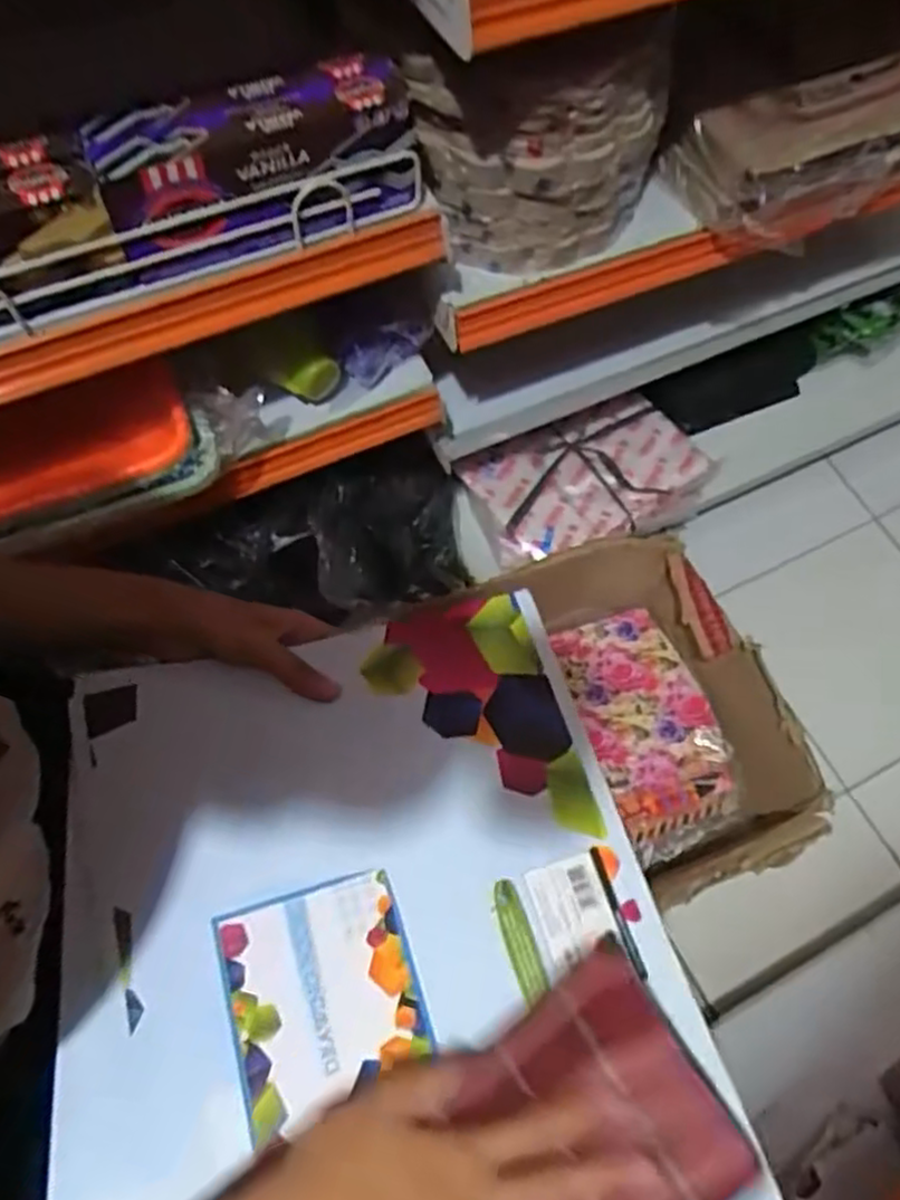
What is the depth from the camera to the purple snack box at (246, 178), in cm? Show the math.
Edges: (102, 203), (410, 124)
True span across the view ≈ 21.2 cm
Span in pixels = √((410 − 102)² + (203 − 124)²) = 318 px
Focal length ≈ 790 px
Distance = focal length × true span ÷ span in pixels = 790 × 21.2 ÷ 318 = 52.7 cm
